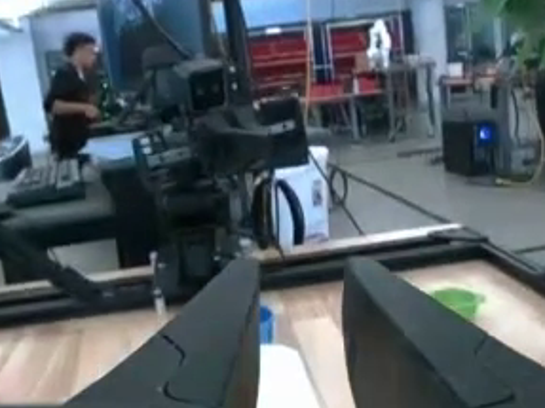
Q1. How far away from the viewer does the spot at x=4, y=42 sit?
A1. About 484.1 cm.

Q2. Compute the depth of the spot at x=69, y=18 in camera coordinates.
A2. The camera is 484.7 cm from the spot at x=69, y=18.

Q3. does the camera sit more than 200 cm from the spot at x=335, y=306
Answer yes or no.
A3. No.

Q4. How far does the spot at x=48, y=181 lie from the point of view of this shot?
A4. It's roughly 154.7 cm from the lens.

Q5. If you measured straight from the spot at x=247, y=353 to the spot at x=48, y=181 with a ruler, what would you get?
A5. The distance is about 157.4 cm.

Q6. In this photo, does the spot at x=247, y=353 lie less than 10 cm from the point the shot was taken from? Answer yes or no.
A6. Yes.

